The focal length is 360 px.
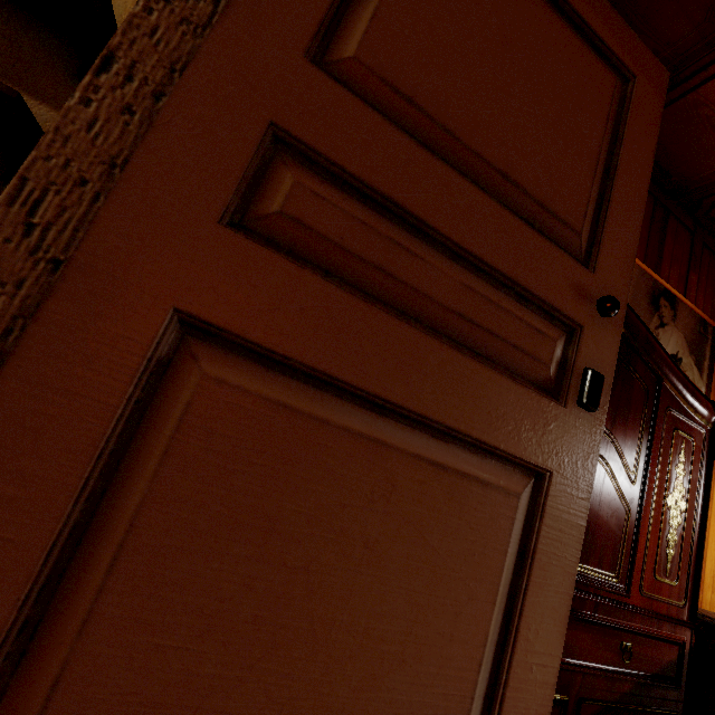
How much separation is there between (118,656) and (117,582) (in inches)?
3.7

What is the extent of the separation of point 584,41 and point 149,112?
1209 mm

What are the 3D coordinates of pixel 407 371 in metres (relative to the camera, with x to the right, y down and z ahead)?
(0.09, 0.03, 0.68)

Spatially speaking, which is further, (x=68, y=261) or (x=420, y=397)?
(x=420, y=397)

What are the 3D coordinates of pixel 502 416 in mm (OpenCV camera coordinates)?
(307, 125, 760)

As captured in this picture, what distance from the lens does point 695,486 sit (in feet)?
4.35

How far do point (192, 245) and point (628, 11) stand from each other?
2.34 m

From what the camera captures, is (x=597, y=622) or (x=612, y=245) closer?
(x=612, y=245)

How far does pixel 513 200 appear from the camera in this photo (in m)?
0.85

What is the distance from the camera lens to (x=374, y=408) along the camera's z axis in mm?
670

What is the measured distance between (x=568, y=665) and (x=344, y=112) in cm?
148

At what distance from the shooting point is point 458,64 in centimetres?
80

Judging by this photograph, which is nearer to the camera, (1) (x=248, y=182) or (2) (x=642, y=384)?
(1) (x=248, y=182)

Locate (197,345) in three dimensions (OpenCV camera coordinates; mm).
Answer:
(-248, -18, 553)

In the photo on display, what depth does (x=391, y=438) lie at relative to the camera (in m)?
0.66

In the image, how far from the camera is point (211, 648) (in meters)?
0.51

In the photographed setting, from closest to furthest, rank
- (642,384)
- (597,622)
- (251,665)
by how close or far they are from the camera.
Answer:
(251,665) → (597,622) → (642,384)

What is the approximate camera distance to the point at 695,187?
2.29 m

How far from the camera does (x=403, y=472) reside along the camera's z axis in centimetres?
66

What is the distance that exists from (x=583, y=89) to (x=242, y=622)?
1.44 meters

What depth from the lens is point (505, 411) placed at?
2.51ft

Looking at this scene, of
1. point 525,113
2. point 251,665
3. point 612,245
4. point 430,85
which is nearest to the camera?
point 251,665

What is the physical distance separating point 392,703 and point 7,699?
545 mm
